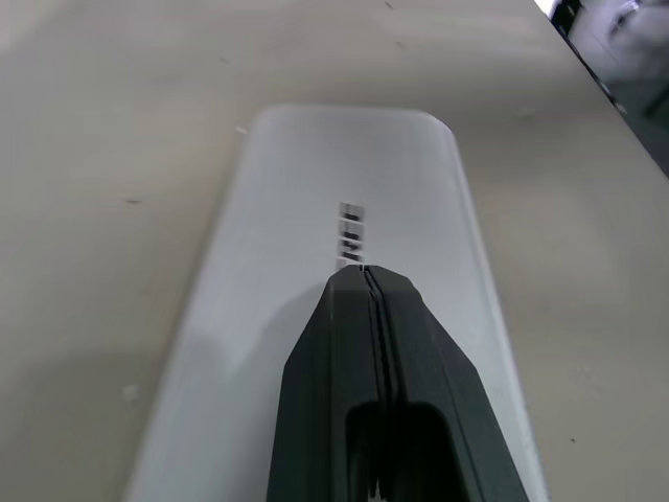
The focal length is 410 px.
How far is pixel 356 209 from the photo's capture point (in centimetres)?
12.4

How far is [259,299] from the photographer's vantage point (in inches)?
4.16

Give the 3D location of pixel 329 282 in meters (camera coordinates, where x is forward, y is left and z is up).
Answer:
(0.083, 0.001, -0.006)

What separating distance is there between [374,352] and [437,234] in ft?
0.21

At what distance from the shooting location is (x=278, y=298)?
10.5 centimetres

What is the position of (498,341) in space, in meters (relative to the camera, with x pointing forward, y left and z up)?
(0.106, -0.042, -0.023)

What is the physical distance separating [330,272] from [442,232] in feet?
0.12

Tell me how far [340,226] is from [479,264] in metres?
0.04

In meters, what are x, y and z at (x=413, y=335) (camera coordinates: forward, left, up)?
(0.067, -0.013, -0.013)

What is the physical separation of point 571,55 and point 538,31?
3.4 centimetres

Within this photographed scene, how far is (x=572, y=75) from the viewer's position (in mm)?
230

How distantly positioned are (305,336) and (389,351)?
0.61 inches

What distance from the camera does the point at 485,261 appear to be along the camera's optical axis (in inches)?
4.63

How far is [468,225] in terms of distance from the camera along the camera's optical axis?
0.13 meters

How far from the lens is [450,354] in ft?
0.22

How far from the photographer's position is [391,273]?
0.09 metres

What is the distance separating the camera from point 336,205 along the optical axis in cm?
12.5
